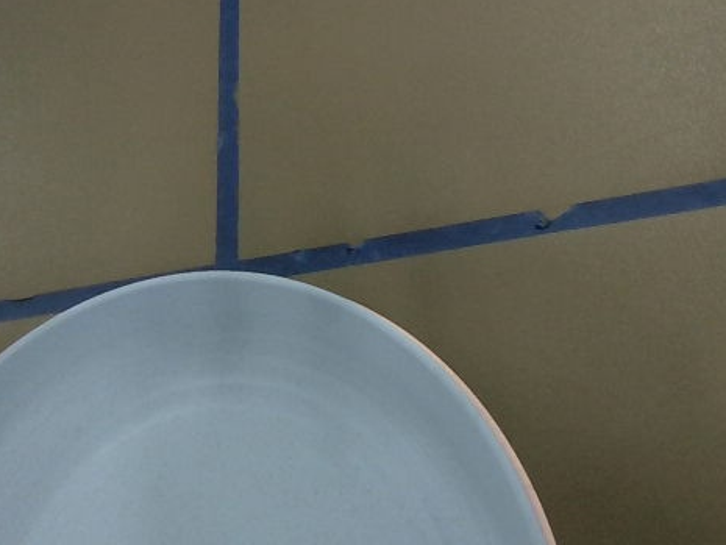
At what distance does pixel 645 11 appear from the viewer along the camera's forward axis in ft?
0.907

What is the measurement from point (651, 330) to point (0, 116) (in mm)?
319

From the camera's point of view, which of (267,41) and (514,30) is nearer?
(514,30)

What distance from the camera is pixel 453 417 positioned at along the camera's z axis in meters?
0.221

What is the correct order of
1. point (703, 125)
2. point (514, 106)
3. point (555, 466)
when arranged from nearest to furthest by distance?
point (555, 466)
point (703, 125)
point (514, 106)

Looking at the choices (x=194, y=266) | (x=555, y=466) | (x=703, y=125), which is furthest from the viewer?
(x=194, y=266)

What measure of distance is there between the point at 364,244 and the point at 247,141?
0.076m

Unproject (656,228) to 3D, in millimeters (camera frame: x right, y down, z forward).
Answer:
(104, -15, 248)

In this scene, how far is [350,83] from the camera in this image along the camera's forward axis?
1.013ft

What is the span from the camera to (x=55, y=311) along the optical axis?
0.316 metres

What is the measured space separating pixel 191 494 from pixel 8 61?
25.4cm

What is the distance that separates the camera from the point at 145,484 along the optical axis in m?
0.259

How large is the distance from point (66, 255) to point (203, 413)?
11.4 cm

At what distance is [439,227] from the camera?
27.4 centimetres

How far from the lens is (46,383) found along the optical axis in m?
0.256

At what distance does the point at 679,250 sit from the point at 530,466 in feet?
0.296

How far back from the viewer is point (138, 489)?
0.851 feet

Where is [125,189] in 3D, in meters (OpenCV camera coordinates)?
(-0.105, -0.037, 0.328)

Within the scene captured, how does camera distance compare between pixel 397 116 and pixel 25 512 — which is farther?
pixel 397 116

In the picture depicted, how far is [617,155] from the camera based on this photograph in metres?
0.261

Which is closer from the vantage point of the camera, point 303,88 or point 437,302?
point 437,302

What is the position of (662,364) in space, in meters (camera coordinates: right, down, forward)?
(0.099, 0.031, 0.234)

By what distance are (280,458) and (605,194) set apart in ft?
0.485
